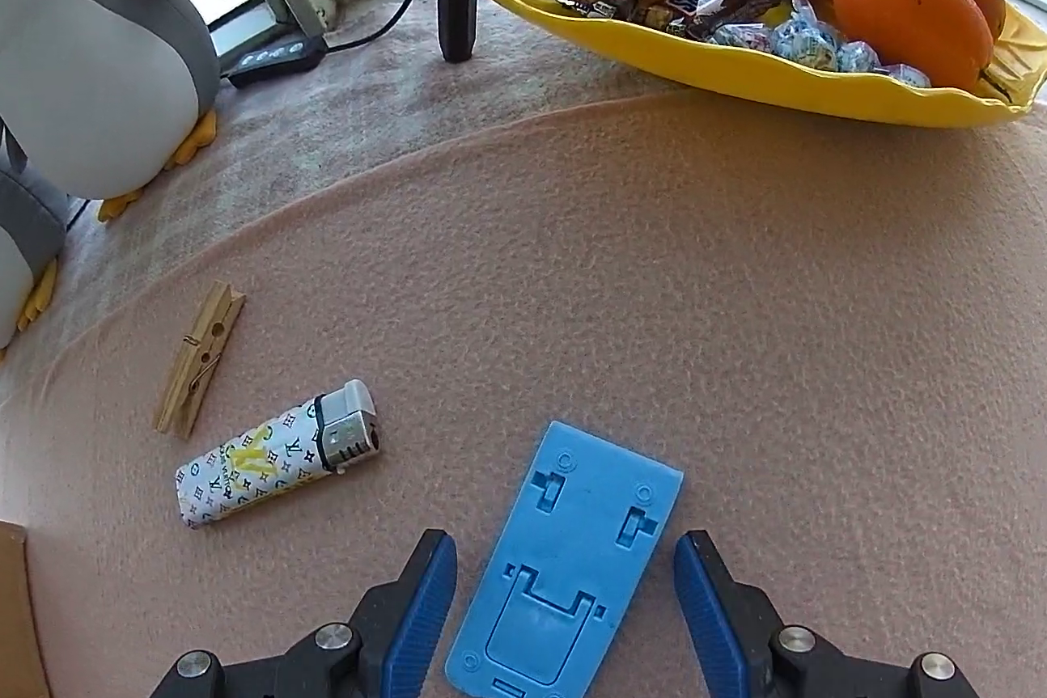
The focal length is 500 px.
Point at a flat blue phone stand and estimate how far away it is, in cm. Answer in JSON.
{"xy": [563, 577], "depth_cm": 12.0}
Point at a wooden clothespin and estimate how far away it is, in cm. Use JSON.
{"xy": [200, 357], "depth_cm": 14.5}
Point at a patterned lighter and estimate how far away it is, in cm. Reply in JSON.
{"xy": [274, 452], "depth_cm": 13.1}
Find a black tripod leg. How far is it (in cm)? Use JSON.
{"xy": [458, 15], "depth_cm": 16.2}
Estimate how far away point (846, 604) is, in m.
0.115
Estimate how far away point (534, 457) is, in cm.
13.4
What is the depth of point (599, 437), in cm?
13.3
